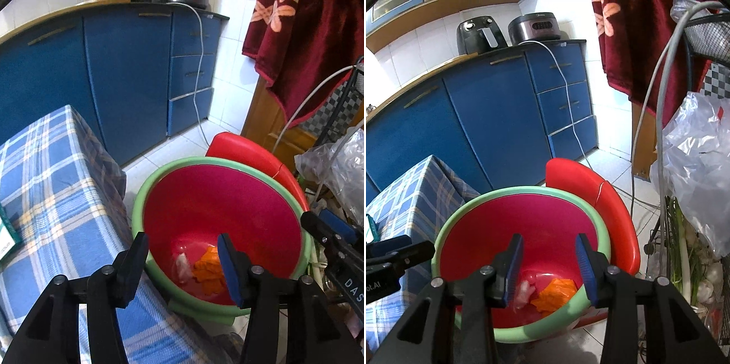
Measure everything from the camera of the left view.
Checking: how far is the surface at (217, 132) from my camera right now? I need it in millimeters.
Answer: 1152 millimeters
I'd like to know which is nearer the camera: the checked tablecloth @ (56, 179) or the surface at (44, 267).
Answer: the surface at (44, 267)
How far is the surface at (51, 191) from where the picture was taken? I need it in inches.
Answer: 6.0 inches
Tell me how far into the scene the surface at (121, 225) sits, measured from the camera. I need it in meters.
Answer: 0.187 meters
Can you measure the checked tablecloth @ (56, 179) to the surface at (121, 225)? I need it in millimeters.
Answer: 95 millimeters
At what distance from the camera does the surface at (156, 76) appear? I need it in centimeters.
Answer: 66.9 centimeters
